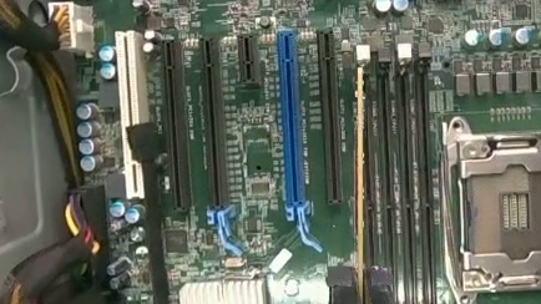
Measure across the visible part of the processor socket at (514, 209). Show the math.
True size ≈ 8.3 cm
Opposite edges: (511, 135), (519, 289)
Size in pixels = √((519 - 511)² + (289 - 135)²) = 154 px
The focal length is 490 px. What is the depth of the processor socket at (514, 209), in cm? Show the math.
Depth = focal length × true size / size in pixels = 490 × 8.3 / 154 = 26.4 cm
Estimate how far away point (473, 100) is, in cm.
26.1
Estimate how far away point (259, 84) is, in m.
0.257
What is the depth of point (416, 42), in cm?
25.9
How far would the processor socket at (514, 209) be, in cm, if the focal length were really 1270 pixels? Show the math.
Depth = focal length × true size / size in pixels = 1270 × 8.3 / 154 = 68.4 cm
